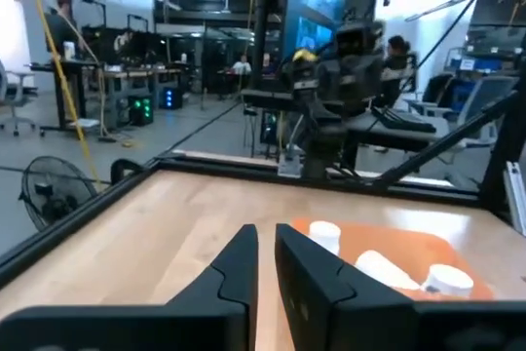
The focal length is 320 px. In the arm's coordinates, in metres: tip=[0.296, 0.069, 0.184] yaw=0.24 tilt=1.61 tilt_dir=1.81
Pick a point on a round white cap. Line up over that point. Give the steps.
Round white cap: pixel (449, 281)
Spot straight below the gripper: below the picture
Error right in the picture ≈ 0.199 m
Error up in the picture ≈ 0.151 m
Picture right, in the arm's axes = (cos(yaw), sin(yaw)) = (cos(0.24), sin(0.24)) = (0.971, 0.238)
Picture up, in the arm's axes = (-sin(yaw), cos(yaw)) = (-0.238, 0.971)
Move = error right * picture right + error up * picture up = 0.199 * (0.971, 0.238) + 0.151 * (-0.238, 0.971) = (0.157, 0.194) m
Goal = tip + move = (0.296, 0.069) + (0.157, 0.194) = (0.453, 0.263) m
Length of the move = sqrt(0.157^2 + 0.194^2) = 0.250 m
Lined up already (within 0.02 m)? 0.250 >= 0.02, so no
